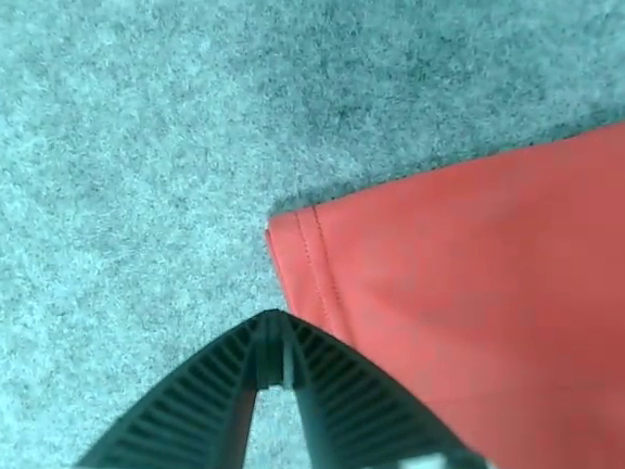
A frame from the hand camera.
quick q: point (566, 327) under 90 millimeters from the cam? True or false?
False
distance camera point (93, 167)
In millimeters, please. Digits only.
187
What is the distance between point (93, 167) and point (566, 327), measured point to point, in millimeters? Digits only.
195
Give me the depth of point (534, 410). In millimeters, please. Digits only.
206
